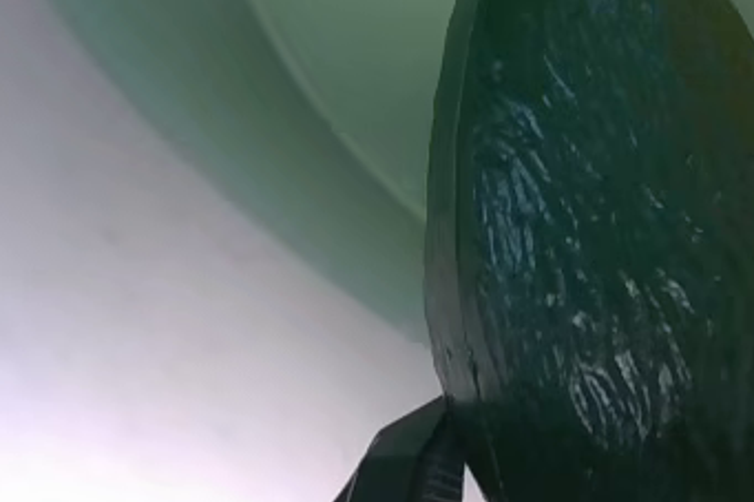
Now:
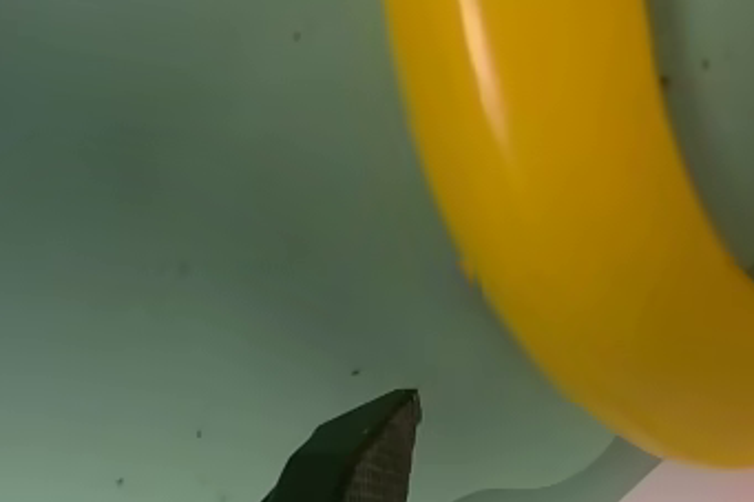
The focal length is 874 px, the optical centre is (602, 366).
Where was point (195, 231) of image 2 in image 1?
out of view
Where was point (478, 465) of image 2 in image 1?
out of view
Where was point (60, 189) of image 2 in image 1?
out of view
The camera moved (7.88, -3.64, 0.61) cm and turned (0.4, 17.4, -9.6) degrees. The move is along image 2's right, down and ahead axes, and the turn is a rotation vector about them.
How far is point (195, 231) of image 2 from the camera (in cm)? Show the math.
Match in image 1: out of view, so can't triangulate
Depth ≈ 14.0 cm
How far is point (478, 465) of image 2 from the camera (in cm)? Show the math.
Match in image 1: out of view, so can't triangulate
Depth ≈ 17.2 cm
